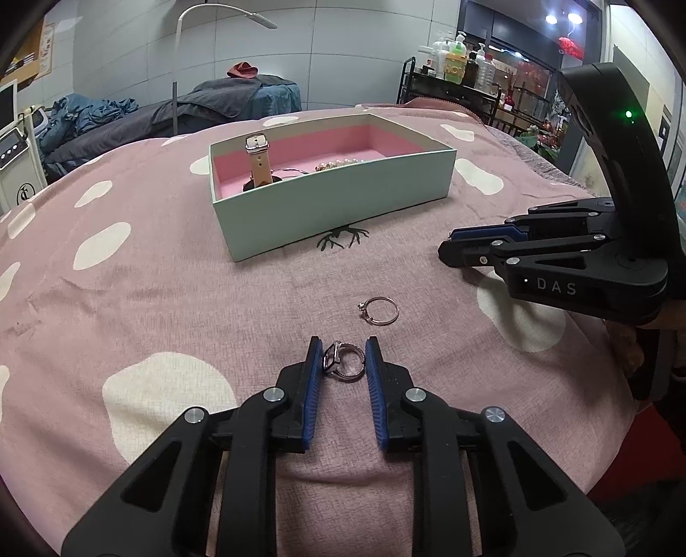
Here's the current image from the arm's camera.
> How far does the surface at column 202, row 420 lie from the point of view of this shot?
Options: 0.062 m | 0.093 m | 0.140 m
0.062 m
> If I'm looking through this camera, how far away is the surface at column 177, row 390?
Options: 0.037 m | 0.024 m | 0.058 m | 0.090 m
0.090 m
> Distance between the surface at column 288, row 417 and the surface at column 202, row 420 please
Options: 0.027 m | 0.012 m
0.027 m
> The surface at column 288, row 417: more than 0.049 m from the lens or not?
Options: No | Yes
Yes
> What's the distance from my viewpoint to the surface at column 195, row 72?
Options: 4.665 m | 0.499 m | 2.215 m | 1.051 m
1.051 m
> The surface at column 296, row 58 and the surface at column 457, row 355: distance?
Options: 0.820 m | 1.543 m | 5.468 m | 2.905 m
1.543 m
